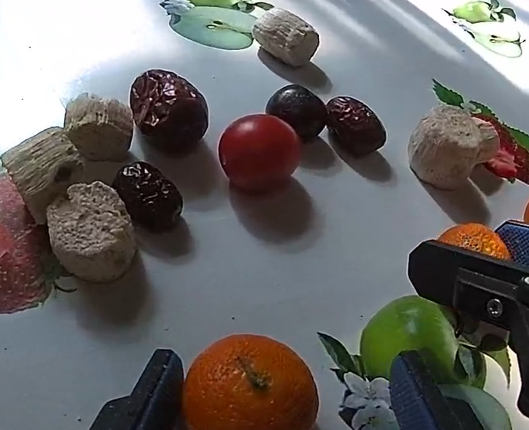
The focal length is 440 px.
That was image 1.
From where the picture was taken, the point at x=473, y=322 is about 15.4 cm away.
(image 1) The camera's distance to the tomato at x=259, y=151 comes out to 15.7 cm.
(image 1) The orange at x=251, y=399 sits 9.5 cm from the camera.
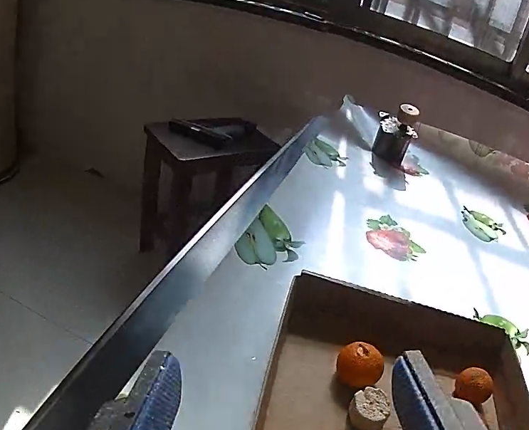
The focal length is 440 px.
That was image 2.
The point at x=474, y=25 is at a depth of 124.8 cm.
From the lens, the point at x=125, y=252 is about 148.0 cm away.
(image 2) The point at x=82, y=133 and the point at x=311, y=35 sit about 104.2 cm from each other.
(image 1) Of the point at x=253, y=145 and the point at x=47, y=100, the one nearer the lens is the point at x=253, y=145.
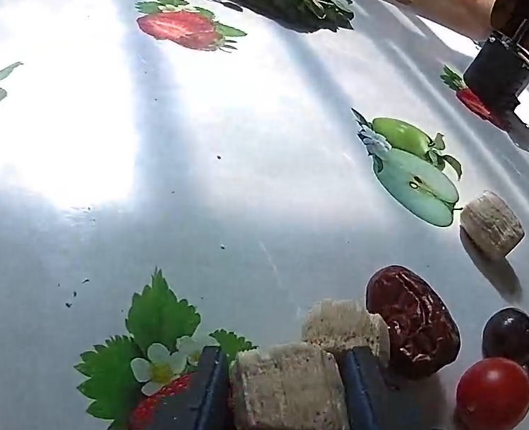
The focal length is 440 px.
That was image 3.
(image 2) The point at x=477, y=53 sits 126.4 cm from the camera.
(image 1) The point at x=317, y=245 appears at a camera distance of 16.3 cm.
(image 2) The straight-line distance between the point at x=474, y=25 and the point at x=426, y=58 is 25.8 cm.
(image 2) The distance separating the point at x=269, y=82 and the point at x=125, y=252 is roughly 76.0 cm.
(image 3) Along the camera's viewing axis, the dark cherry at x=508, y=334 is 15.5 cm out.
